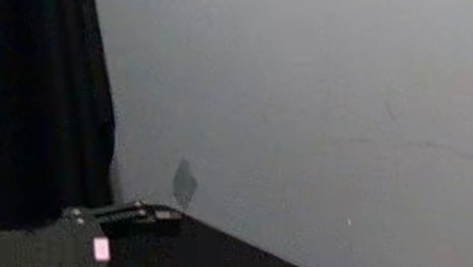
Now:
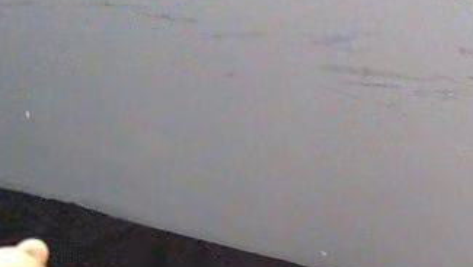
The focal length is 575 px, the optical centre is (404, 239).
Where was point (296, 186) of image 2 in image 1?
out of view
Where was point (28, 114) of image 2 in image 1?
[349, 222]
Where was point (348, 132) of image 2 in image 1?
out of view
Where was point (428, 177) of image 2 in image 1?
out of view
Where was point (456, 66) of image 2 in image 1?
out of view
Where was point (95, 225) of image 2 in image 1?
out of view
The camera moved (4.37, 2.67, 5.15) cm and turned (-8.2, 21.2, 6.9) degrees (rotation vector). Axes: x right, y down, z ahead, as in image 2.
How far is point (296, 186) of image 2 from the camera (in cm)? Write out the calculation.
Match in image 1: out of view, so can't triangulate
Estimated depth ≈ 44.9 cm
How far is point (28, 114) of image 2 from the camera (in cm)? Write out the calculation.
Match in image 1: (349, 222)
Lens distortion: too large to triangulate
Estimated depth ≈ 49.9 cm
